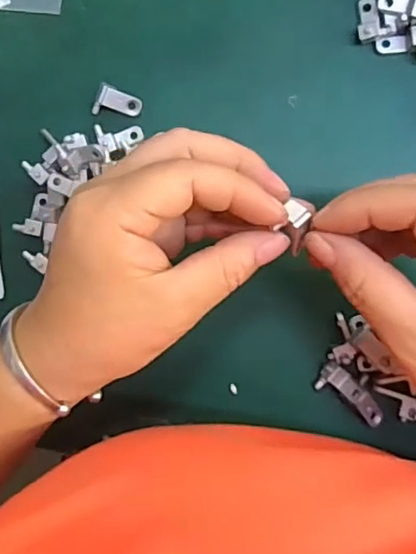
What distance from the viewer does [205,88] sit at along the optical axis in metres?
0.299

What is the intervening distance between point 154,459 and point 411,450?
0.149 meters

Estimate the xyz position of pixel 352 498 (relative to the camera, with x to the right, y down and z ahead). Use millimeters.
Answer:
(52, 80, 224)

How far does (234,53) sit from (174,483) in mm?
214

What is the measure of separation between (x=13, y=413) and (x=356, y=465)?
140 millimetres

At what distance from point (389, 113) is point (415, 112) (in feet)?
0.042

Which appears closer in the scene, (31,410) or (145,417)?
(31,410)

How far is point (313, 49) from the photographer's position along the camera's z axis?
0.296 meters

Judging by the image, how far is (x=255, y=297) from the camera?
30.8cm

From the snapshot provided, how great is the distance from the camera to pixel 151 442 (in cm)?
22.5

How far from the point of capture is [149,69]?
300 millimetres

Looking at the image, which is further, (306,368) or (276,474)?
(306,368)

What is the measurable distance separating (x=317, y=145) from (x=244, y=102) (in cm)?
4.4

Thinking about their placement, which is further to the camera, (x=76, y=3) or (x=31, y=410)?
(x=76, y=3)

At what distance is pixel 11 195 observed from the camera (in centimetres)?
30.4

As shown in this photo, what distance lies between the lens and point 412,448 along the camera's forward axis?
11.87 inches

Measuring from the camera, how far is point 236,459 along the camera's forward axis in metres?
0.226

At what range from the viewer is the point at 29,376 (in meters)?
0.224

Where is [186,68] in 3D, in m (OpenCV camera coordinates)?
(-0.011, -0.113, 0.300)

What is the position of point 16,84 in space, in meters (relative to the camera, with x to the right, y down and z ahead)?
(-0.107, -0.107, 0.301)

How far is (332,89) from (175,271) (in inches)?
5.84
